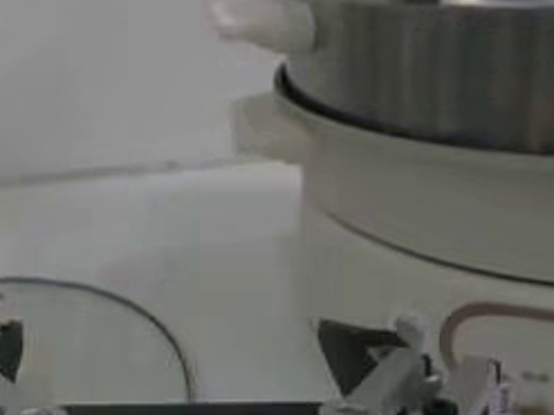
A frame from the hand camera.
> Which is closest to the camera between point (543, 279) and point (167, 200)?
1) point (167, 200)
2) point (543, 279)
2
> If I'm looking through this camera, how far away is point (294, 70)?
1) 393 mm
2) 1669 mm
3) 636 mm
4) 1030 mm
1
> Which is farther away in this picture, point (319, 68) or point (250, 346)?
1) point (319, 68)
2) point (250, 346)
2
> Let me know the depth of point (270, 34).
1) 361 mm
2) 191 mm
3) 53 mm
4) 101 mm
1
